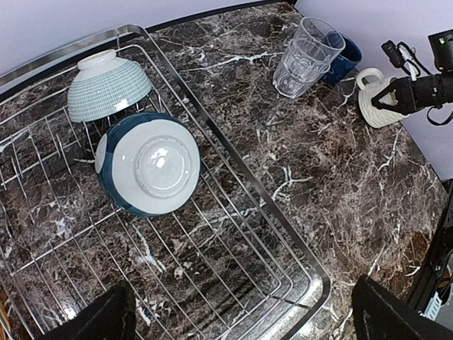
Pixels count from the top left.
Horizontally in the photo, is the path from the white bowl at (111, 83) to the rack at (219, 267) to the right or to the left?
Right.
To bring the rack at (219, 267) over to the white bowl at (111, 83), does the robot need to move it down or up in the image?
Up.
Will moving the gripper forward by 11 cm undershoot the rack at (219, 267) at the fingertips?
Yes.
